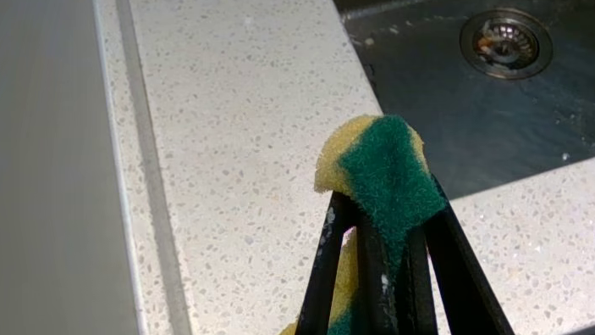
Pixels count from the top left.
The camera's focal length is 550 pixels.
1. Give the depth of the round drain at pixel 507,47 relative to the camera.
Around 676 millimetres
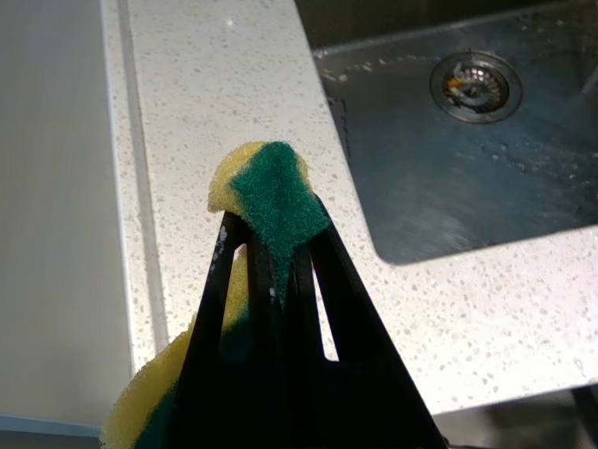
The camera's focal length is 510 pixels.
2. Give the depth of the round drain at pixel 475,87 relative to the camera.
Around 652 millimetres
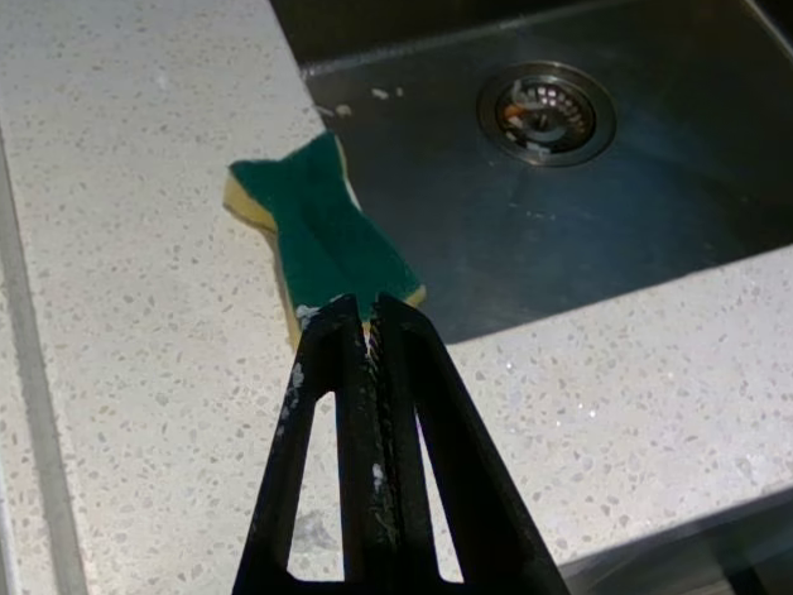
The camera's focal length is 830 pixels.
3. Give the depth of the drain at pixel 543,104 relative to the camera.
Around 684 millimetres
